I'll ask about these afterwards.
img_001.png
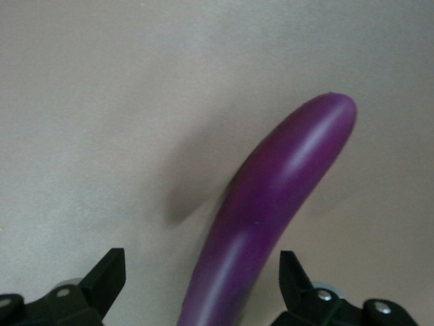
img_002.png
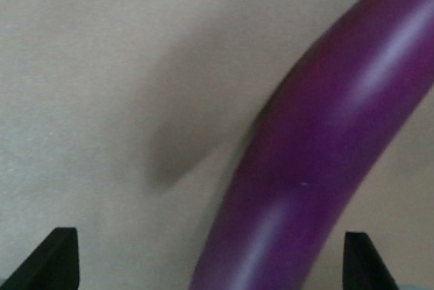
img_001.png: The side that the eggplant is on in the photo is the right.
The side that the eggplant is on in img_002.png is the right.
